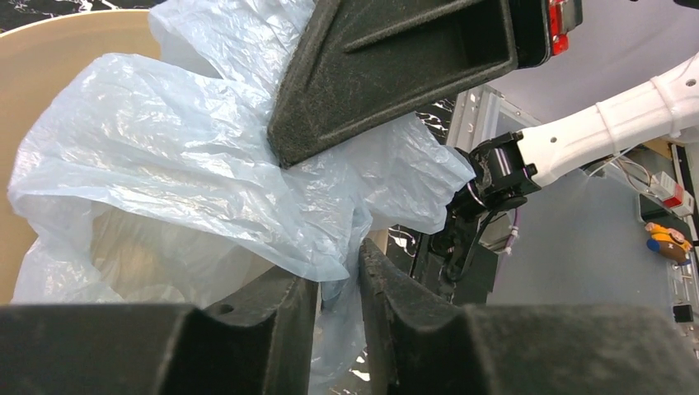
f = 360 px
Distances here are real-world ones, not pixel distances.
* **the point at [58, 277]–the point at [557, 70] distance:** 74.7 cm
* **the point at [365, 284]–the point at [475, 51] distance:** 8.2 cm
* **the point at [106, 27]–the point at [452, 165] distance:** 21.7 cm
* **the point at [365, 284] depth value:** 10.8 cm
